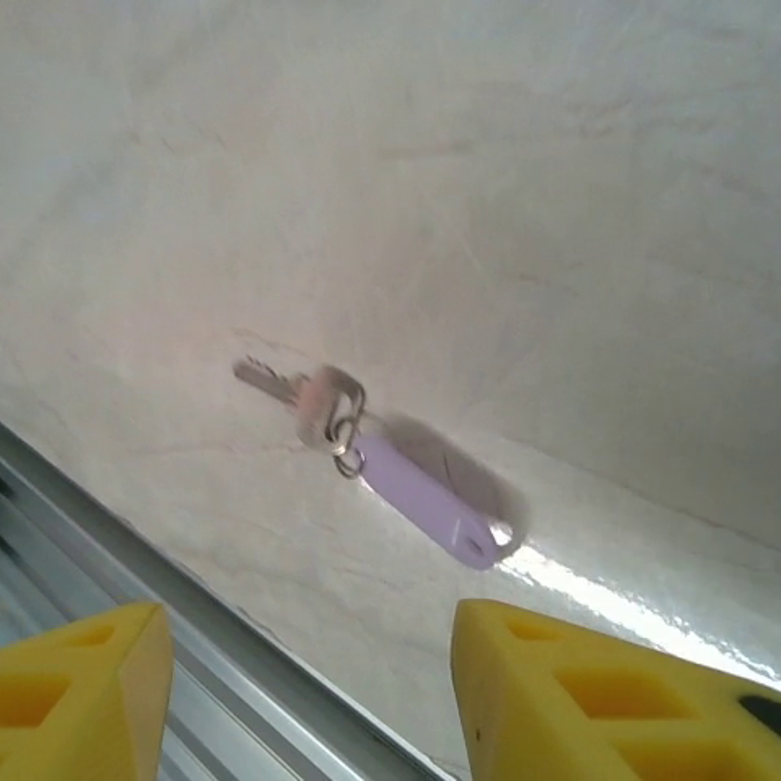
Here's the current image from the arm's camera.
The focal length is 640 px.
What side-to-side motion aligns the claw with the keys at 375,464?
That's 1.9 centimeters right.
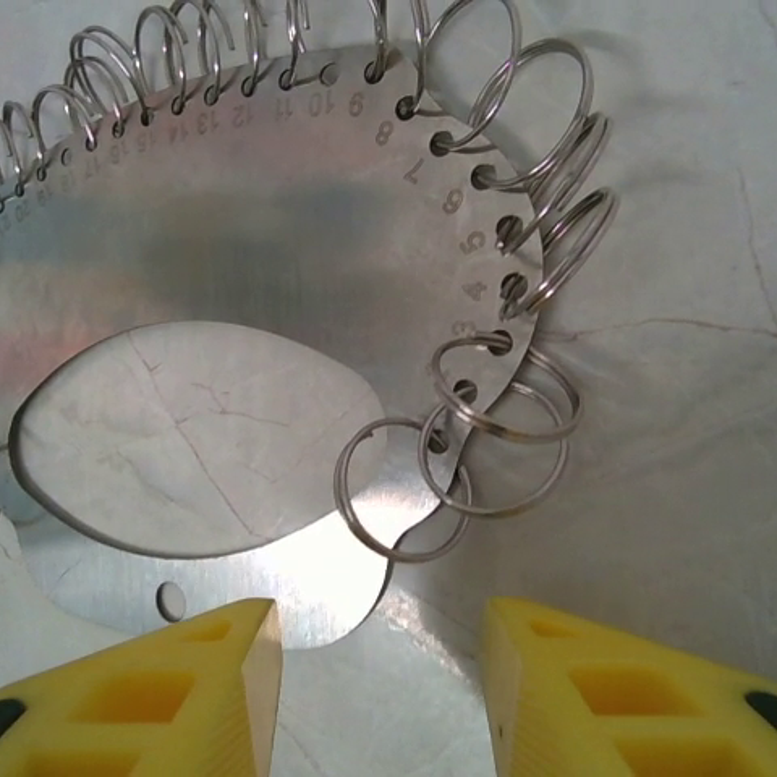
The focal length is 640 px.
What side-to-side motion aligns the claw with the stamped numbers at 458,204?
That's 1.4 centimeters right.
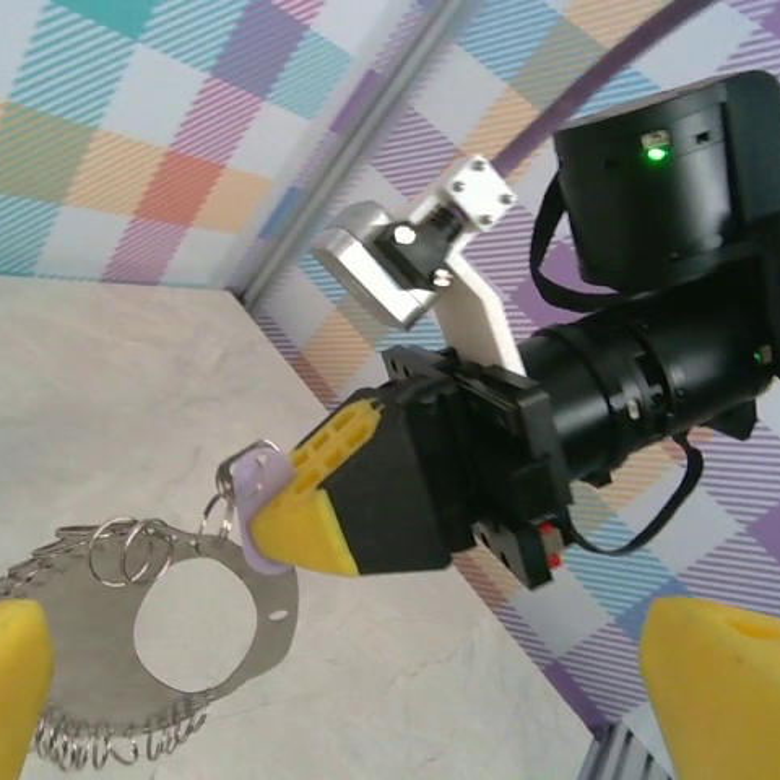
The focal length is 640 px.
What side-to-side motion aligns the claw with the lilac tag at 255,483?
That's 3.0 centimeters left.
